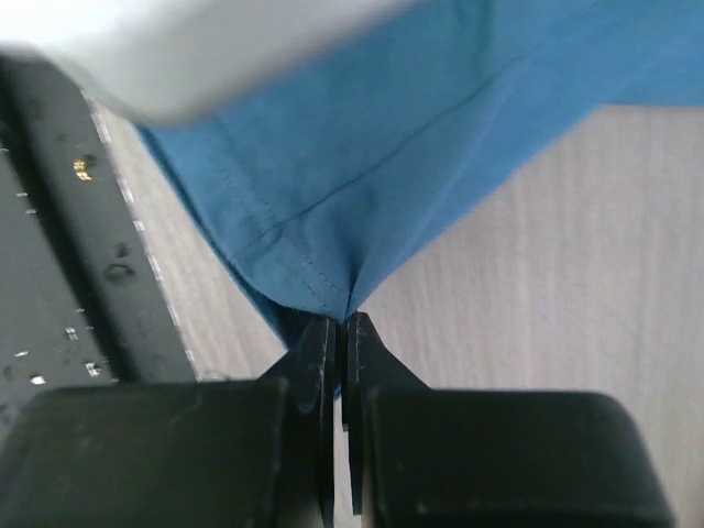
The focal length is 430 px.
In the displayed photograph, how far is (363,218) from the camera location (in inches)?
8.19

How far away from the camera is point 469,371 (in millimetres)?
274

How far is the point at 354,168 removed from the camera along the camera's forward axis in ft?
0.699

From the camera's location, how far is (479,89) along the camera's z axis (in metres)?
0.213

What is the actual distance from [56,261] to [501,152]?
0.231 m

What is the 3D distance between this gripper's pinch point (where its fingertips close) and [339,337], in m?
0.036

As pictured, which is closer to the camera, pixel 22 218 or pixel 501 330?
pixel 22 218

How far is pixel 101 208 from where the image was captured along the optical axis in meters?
0.214

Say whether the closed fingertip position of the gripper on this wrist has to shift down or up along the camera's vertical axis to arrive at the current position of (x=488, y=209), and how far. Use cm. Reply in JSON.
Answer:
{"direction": "up", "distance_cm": 4.8}

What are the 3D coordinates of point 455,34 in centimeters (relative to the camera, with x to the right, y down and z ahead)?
(5.0, -11.1, 20.7)

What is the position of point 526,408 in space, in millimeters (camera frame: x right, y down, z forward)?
(13, 11, 33)

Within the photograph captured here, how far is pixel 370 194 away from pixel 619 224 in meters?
0.155

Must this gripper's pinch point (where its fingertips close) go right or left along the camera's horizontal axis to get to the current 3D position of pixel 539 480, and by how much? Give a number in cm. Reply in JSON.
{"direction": "right", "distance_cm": 1.6}

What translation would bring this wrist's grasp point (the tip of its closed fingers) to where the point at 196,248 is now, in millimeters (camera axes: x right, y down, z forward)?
(-77, -26, 70)

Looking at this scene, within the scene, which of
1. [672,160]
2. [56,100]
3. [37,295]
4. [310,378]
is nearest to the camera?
[310,378]

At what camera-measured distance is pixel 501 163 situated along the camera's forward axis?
0.225 meters

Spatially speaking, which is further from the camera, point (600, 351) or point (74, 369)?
point (600, 351)

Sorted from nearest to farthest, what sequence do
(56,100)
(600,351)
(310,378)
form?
(310,378), (56,100), (600,351)

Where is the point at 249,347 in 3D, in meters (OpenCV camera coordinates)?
(-0.059, 0.047, 0.244)

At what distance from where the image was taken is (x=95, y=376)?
0.235m

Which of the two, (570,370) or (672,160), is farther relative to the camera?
(570,370)

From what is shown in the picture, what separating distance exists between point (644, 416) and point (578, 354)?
3.50 inches

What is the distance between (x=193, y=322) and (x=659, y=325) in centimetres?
29.6

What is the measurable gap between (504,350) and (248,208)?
18.0 centimetres

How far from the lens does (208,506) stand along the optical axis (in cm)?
2.9

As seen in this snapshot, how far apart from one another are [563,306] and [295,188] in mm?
181

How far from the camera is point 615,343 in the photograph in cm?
28.5
